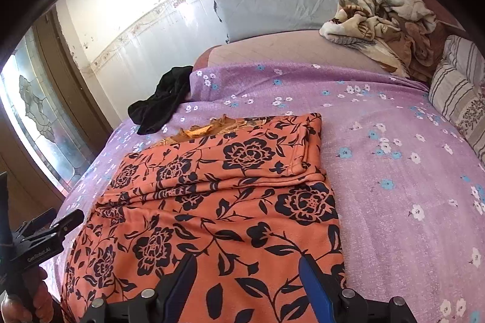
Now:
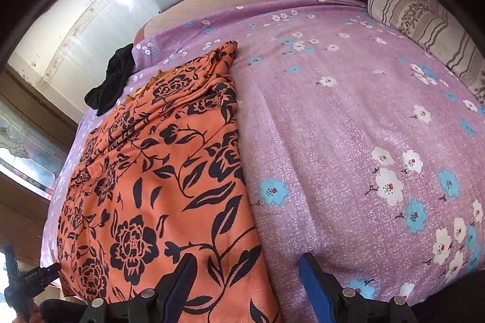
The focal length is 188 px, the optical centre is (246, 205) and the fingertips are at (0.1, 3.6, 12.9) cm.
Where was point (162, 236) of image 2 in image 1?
out of view
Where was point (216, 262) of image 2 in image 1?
out of view
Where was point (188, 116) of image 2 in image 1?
[282, 217]
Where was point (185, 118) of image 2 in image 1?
[279, 218]
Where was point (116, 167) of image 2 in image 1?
[172, 241]
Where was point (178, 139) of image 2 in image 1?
[268, 245]
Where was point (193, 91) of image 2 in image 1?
[282, 176]
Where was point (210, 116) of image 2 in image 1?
[313, 232]
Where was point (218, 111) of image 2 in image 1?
[324, 229]
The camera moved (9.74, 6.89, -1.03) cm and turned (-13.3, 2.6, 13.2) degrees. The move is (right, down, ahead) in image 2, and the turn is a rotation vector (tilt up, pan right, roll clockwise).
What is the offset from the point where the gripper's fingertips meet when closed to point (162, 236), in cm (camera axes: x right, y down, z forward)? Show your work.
Match in image 1: out of view, so can't triangulate
Estimated depth ≈ 14.9 cm
Right of the camera ≈ -7.2 cm
Down from the camera ≈ 2.7 cm
From the fingertips = (right, down, depth) − fingertips = (-7.2, 2.7, 14.9) − (0.1, 3.6, 12.9) = (-7.3, -0.9, 2.0) cm
Would closing now pinch that exact spot? no
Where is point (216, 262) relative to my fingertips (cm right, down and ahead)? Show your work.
Match in image 1: out of view, so can't triangulate
Estimated depth ≈ 12.5 cm
Right of the camera ≈ -2.1 cm
Down from the camera ≈ 4.0 cm
From the fingertips = (right, down, depth) − fingertips = (-2.1, 4.0, 12.5) − (0.1, 3.6, 12.9) = (-2.2, 0.4, -0.4) cm
Would closing now pinch that exact spot? maybe
